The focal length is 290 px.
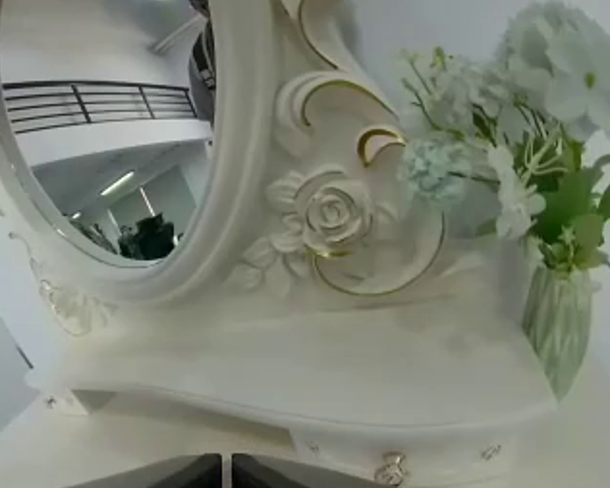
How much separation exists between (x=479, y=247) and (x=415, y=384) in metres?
0.119

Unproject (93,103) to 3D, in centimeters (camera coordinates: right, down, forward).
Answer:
(-314.4, -242.0, 375.7)

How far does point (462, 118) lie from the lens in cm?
14.1

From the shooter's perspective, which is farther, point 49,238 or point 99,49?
point 99,49

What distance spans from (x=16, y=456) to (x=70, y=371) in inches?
8.62

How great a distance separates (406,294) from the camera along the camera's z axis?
25.5 cm

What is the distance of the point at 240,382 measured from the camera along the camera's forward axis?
22.1cm

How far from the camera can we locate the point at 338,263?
10.28 inches

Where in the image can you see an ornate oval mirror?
(114, 99)

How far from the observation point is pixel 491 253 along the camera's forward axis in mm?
225

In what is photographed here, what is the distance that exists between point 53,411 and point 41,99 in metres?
4.831

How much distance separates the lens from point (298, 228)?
266 millimetres

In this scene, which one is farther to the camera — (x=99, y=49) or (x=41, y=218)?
(x=99, y=49)

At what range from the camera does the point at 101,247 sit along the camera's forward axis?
1.347ft

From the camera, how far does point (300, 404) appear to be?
184 millimetres

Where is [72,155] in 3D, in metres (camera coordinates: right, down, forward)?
(-3.107, -1.410, 3.258)

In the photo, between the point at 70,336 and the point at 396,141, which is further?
the point at 70,336

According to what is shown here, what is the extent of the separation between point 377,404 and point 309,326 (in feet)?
0.384
